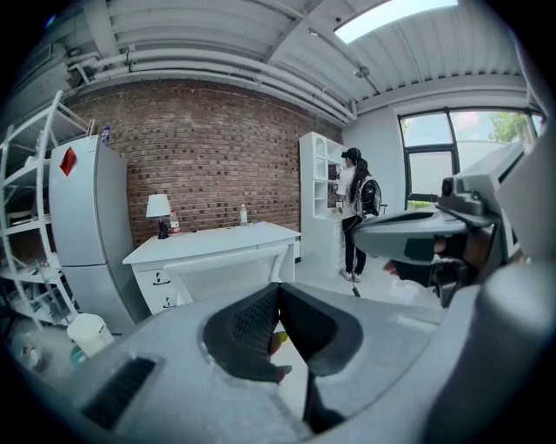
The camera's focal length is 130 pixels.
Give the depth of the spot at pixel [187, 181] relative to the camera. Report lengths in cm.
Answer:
roughly 116.0 cm
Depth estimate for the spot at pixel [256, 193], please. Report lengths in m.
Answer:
roughly 1.578 m
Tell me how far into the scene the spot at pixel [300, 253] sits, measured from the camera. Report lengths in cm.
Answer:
roughly 201.1 cm
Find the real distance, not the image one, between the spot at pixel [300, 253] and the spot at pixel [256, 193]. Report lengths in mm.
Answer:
roughly 1137 mm
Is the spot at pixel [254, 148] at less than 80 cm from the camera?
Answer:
no
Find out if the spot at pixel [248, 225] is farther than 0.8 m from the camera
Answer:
yes
